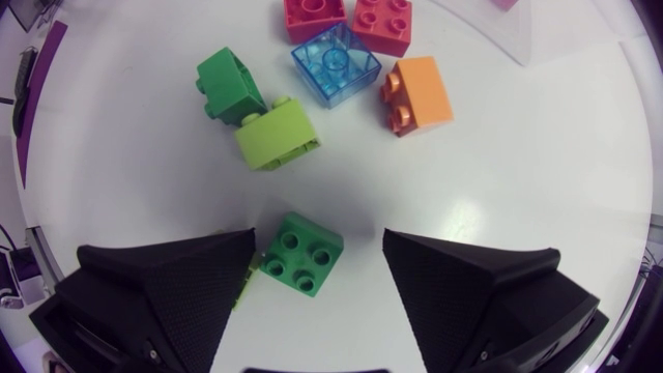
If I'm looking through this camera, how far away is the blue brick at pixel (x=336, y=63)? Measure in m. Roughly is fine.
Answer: Around 0.10 meters.
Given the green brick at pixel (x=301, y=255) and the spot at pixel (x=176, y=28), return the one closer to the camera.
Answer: Going with the green brick at pixel (x=301, y=255).
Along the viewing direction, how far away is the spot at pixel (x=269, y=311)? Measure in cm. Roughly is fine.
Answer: Its depth is about 13 centimeters.
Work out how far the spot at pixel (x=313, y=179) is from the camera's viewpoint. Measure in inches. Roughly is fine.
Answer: I'd estimate 5 inches.
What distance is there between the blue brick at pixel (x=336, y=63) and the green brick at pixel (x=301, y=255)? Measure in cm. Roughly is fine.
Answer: ~9 centimeters
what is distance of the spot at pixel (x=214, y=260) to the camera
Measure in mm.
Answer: Around 71 millimeters.
